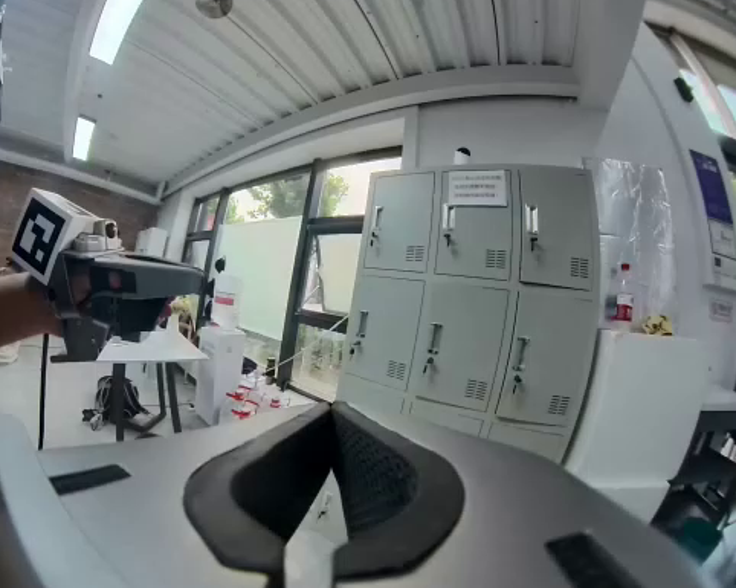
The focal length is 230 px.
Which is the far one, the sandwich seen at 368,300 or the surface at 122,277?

not visible

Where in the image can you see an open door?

not in view

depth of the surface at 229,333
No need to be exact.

approx. 1.7 metres

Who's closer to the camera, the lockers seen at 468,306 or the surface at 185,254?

the lockers seen at 468,306

